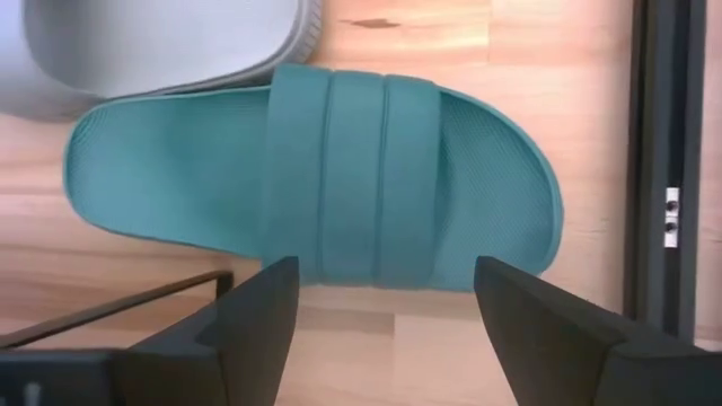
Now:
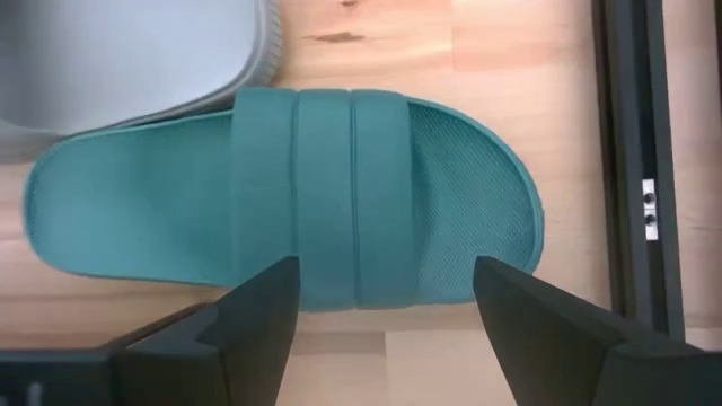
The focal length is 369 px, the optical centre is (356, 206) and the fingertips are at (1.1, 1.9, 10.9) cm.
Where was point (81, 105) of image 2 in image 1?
[127, 70]
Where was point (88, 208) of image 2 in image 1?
[123, 169]
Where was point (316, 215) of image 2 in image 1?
[341, 195]
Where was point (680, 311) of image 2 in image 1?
[692, 320]
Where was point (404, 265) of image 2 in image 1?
[422, 249]
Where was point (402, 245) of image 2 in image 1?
[422, 230]
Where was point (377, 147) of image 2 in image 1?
[406, 133]
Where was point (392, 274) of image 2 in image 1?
[409, 257]
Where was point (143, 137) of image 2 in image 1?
[181, 105]
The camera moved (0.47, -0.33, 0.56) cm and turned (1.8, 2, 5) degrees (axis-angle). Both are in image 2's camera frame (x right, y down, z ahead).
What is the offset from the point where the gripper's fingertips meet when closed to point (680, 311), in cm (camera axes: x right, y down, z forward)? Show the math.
Match in image 1: (692, 320)
Lens distortion: small
Without the rotation = (692, 320) rotated by (-1.8, -2, -5) degrees = (681, 300)
Parallax in y = 300 - 311 = -11 px
Pixels from centre = 300 - 206 = 94 px
Depth = (focal length * move down - pixels from centre * move ahead) / parallax = (369 * (-0.33) - 94 * 0.56) / (-11) = (-121.77 - 52.64) / (-11) = -174.41 / (-11) = 15.9 cm
Right of the camera ≈ 14.2 cm
Down from the camera ≈ 4.6 cm
From the fingertips = (right, down, depth) - fingertips = (14.2, 4.6, 15.9) - (1.1, 1.9, 10.9) = (13.1, 2.7, 5.0) cm
Between the fingers? no
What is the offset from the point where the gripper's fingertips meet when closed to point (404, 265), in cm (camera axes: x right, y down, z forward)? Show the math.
Match in image 1: (422, 249)
Lens distortion: small
Without the rotation = (422, 249) rotated by (-1.8, -2, -5) degrees = (413, 255)
Parallax in y = 255 - 265 = -10 px
Pixels from centre = 255 - 206 = 49 px
Depth = (focal length * move down - pixels from centre * move ahead) / parallax = (369 * (-0.33) - 49 * 0.56) / (-10) = (-121.77 - 27.44) / (-10) = -149.21 / (-10) = 14.9 cm
Right of the camera = (x - centre x) * depth / focal length = (404 - 356) * 14.9 / 369 = 1.9 cm
Down from the camera = (y - centre y) * depth / focal length = (265 - 206) * 14.9 / 369 = 2.4 cm
From the fingertips = (right, down, depth) - fingertips = (1.9, 2.4, 14.9) - (1.1, 1.9, 10.9) = (0.8, 0.5, 4.0) cm
Between the fingers? no
